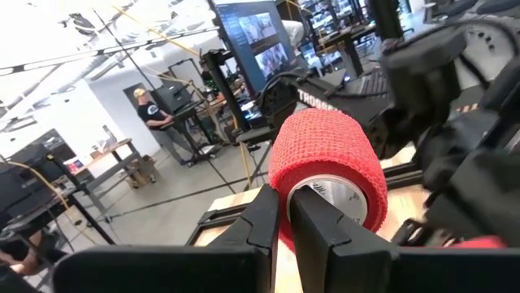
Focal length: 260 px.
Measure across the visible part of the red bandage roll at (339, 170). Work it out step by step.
Real size ≈ 4.4 cm
Edges: (273, 188), (378, 160)
Apparent size = √((378 - 273)² + (188 - 160)²) = 109 px
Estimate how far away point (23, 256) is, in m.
2.15
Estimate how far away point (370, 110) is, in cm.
34.5
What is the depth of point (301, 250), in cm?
8.6
